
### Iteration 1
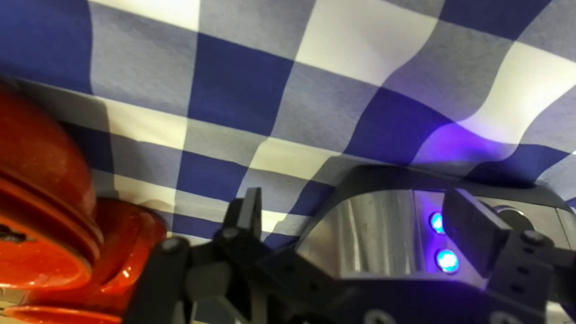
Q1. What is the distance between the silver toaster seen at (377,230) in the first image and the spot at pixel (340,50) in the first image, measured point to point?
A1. 85 mm


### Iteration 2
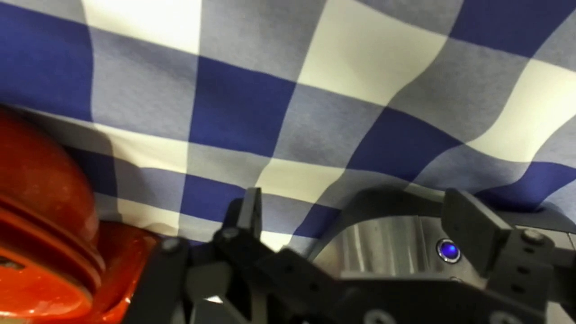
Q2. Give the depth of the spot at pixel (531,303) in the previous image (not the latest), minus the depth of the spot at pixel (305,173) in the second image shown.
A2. -100 mm

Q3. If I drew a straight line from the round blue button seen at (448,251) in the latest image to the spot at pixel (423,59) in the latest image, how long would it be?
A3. 87 mm

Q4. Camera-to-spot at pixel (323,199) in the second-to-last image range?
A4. 220 mm

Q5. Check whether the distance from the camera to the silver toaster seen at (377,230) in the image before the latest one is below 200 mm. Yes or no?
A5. yes

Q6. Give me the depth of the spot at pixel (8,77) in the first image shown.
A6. 152 mm

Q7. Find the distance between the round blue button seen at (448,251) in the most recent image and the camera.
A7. 152 mm

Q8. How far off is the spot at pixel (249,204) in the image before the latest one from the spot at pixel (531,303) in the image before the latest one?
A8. 98 mm

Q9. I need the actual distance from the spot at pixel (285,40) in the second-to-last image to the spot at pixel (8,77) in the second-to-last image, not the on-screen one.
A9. 130 mm

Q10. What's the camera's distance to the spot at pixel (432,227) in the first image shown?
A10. 156 mm

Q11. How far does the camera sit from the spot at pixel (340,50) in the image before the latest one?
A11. 131 mm

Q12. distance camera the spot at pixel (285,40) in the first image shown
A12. 129 mm

